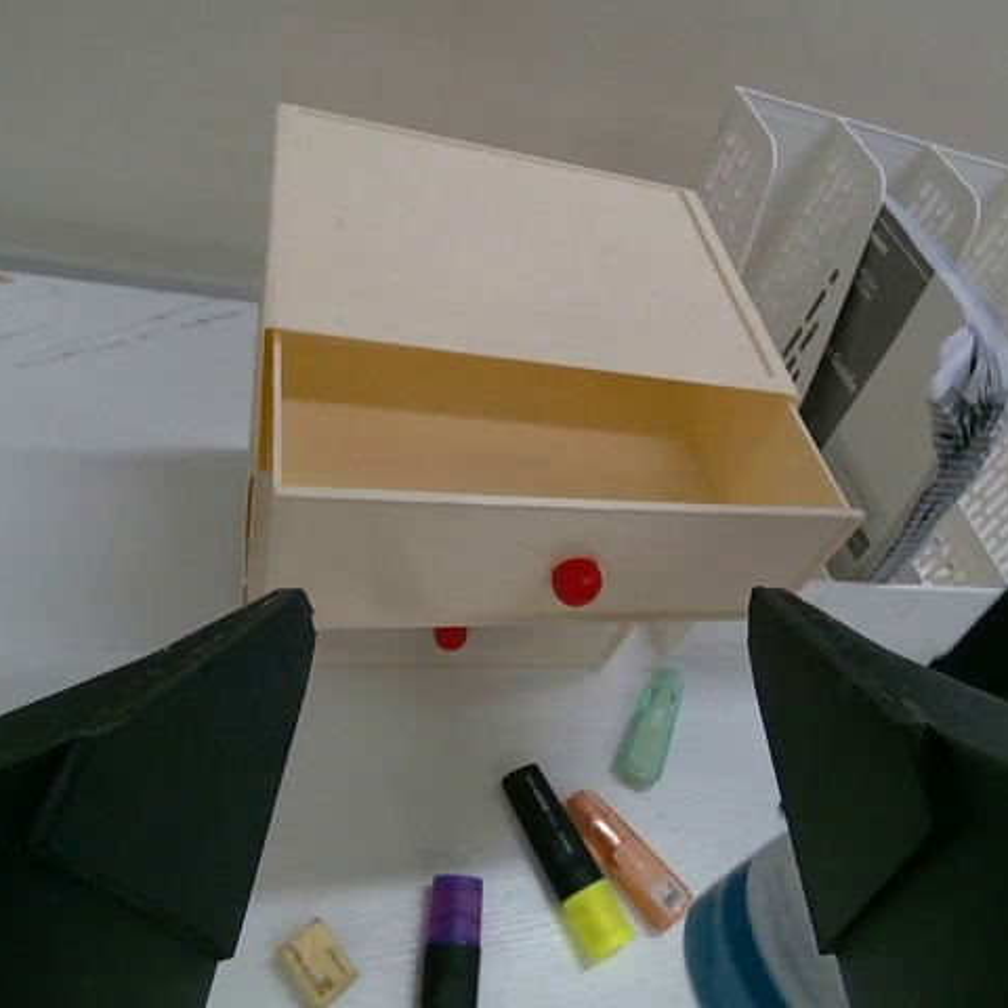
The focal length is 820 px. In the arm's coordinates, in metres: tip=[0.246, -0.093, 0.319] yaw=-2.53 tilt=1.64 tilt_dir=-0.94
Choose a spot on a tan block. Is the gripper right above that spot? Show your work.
Tan block: pixel (318, 958)
Where the gripper would land: (332, 1006)
Gap right in the picture ≈ -0.010 m
Gap up in the picture ≈ 0.017 m
Picture right, in the arm's axes = (cos(yaw), sin(yaw)) = (cos(-2.53), sin(-2.53)) = (-0.819, -0.574)
Picture up, in the arm's axes = (-sin(yaw), cos(yaw)) = (0.574, -0.819)
Move = gap right · picture right + gap up · picture up = -0.010 · (-0.819, -0.574) + 0.017 · (0.574, -0.819) = (0.018, -0.008) m
New position = tip + move = (0.246, -0.093) + (0.018, -0.008) = (0.264, -0.101) m
Length of the move = √(0.018² + (-0.008)²) = 0.01970 m
Lined up (within 0.02 m)? 0.01970 < 0.02, so yes
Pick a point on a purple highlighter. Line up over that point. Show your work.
Purple highlighter: pixel (450, 939)
Where the gripper would land: (332, 1006)
Gap right in the picture ≈ 0.049 m
Gap up in the picture ≈ 0.028 m
Picture right, in the arm's axes = (cos(yaw), sin(yaw)) = (cos(-2.53), sin(-2.53)) = (-0.819, -0.574)
Picture up, in the arm's axes = (-sin(yaw), cos(yaw)) = (0.574, -0.819)
Move = gap right · picture right + gap up · picture up = 0.049 · (-0.819, -0.574) + 0.028 · (0.574, -0.819) = (-0.024, -0.051) m
New position = tip + move = (0.246, -0.093) + (-0.024, -0.051) = (0.222, -0.144) m
Length of the move = √((-0.024)² + (-0.051)²) = 0.056 m
Lined up already (within 0.02 m)? 0.056 ≥ 0.02, so no
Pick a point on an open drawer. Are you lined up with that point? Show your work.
Open drawer: pixel (509, 431)
Where the gripper would land: (332, 1006)
Gap right in the picture ≈ 0.028 m
Gap up in the picture ≈ 0.205 m
Picture right, in the arm's axes = (cos(yaw), sin(yaw)) = (cos(-2.53), sin(-2.53)) = (-0.819, -0.574)
Picture up, in the arm's axes = (-sin(yaw), cos(yaw)) = (0.574, -0.819)
Move = gap right · picture right + gap up · picture up = 0.028 · (-0.819, -0.574) + 0.205 · (0.574, -0.819) = (0.095, -0.184) m
New position = tip + move = (0.246, -0.093) + (0.095, -0.184) = (0.341, -0.277) m
Length of the move = √(0.095² + (-0.184)²) = 0.207 m
Lined up (within 0.02 m)? 0.207 ≥ 0.02, so no
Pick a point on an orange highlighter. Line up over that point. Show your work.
Orange highlighter: pixel (628, 857)
Where the gripper would land: (332, 1006)
Gap right in the picture ≈ 0.145 m
Gap up in the picture ≈ 0.078 m
Picture right, in the arm's axes = (cos(yaw), sin(yaw)) = (cos(-2.53), sin(-2.53)) = (-0.819, -0.574)
Picture up, in the arm's axes = (-sin(yaw), cos(yaw)) = (0.574, -0.819)
Move = gap right · picture right + gap up · picture up = 0.145 · (-0.819, -0.574) + 0.078 · (0.574, -0.819) = (-0.074, -0.147) m
New position = tip + move = (0.246, -0.093) + (-0.074, -0.147) = (0.172, -0.240) m
Length of the move = √((-0.074)² + (-0.147)²) = 0.165 m
Lined up already (within 0.02 m)? 0.165 ≥ 0.02, so no
